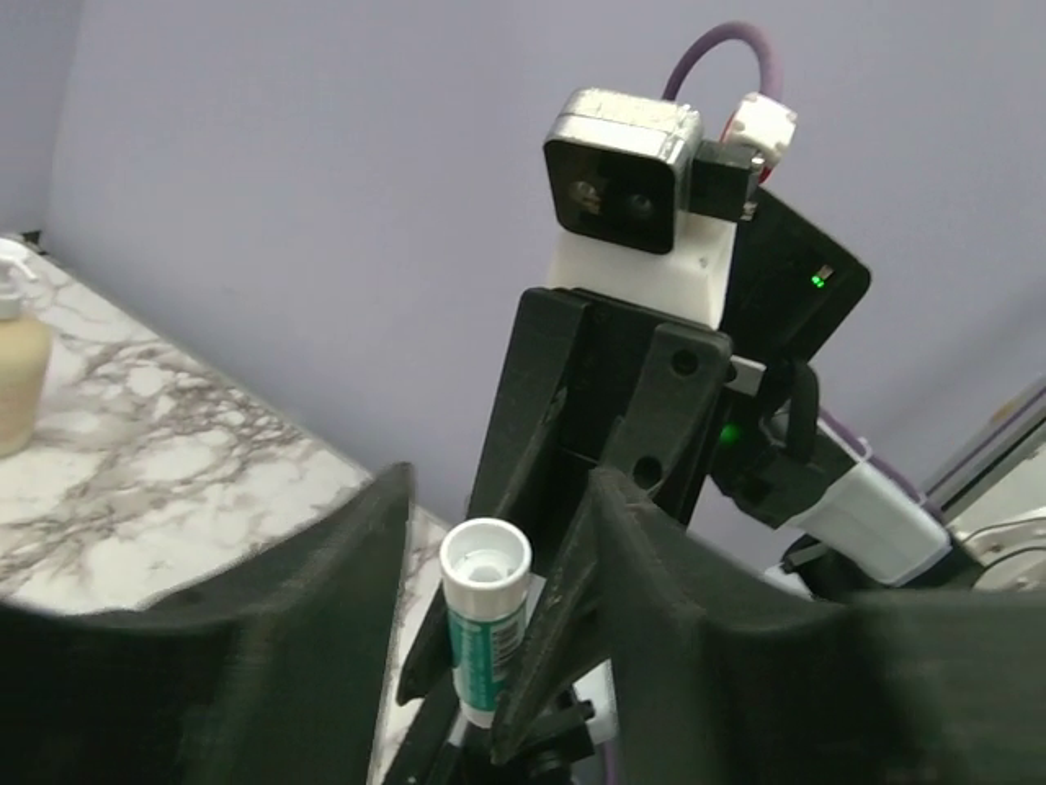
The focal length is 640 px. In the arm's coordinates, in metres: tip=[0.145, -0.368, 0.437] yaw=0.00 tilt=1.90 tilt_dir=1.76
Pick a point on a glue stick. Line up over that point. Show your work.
Glue stick: pixel (484, 555)
Going straight down, the gripper lands at: (427, 590)
Error right in the picture ~ 0.003 m
Error up in the picture ~ -0.014 m, after correcting for the viewing angle (in raw pixels, the point is above the landing spot)
Picture right, in the arm's axes = (cos(yaw), sin(yaw)) = (cos(0.00), sin(0.00)) = (1.000, 0.000)
Picture up, in the arm's axes = (-sin(yaw), cos(yaw)) = (0.000, 1.000)
Move = error right * picture right + error up * picture up = 0.003 * (1.000, 0.000) + (-0.014) * (0.000, 1.000) = (0.003, -0.014) m
Goal = tip + move = (0.145, -0.368) + (0.003, -0.014) = (0.148, -0.382) m
Length of the move = sqrt(0.003**2 + (-0.014)**2) = 0.014 m
Lined up already (within 0.02 m)? 0.014 < 0.02, so yes
